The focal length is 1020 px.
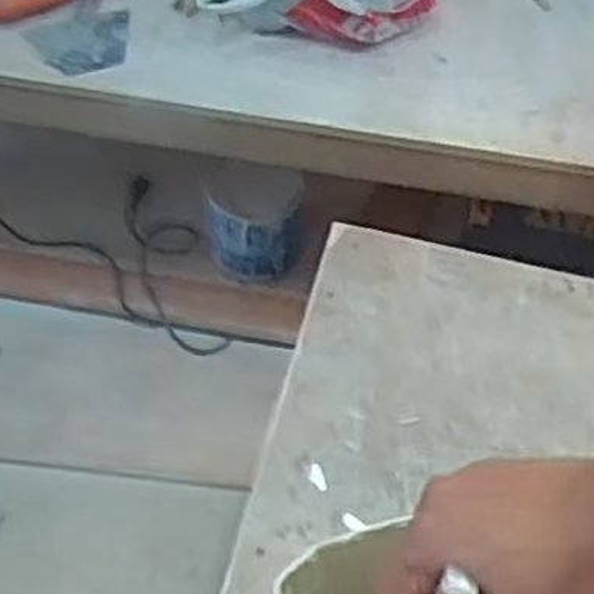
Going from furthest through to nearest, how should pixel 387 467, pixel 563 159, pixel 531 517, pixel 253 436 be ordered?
pixel 253 436
pixel 563 159
pixel 387 467
pixel 531 517

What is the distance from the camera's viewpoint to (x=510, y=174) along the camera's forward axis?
1312mm

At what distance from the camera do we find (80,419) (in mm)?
1626

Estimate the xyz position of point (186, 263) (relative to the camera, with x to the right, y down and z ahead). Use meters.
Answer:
(-0.187, -0.057, 1.736)

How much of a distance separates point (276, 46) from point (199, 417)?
24.17 inches

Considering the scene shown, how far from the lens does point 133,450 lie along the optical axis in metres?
1.605

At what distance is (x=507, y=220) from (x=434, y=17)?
42.0 centimetres

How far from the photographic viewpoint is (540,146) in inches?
50.67

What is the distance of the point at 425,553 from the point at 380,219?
4.123 ft

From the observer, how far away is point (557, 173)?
129.6cm

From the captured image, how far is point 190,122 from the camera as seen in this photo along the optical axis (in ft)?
4.324

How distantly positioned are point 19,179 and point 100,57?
0.458 meters

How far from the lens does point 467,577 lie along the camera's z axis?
0.458 metres

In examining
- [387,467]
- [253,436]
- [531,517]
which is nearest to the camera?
[531,517]

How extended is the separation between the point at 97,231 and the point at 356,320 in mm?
954

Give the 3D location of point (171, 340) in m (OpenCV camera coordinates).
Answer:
(-0.205, 0.071, 1.684)

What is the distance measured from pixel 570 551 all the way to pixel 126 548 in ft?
3.819

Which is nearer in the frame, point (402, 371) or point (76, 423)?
point (402, 371)

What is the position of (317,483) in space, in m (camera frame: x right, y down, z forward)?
(0.017, 0.150, 0.841)

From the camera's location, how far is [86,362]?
5.459 feet

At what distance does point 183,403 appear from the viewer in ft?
5.391

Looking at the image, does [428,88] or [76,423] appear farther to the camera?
[76,423]
